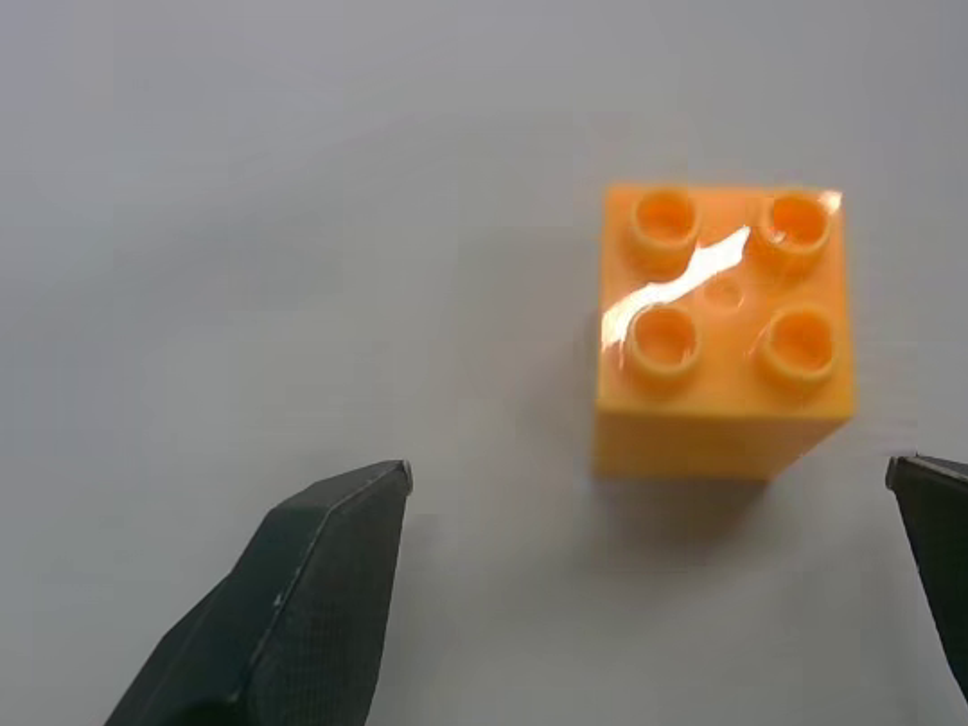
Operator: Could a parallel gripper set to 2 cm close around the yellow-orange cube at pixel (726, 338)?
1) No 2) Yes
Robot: 1
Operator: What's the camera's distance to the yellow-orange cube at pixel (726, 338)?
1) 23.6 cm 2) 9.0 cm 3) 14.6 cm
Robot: 2
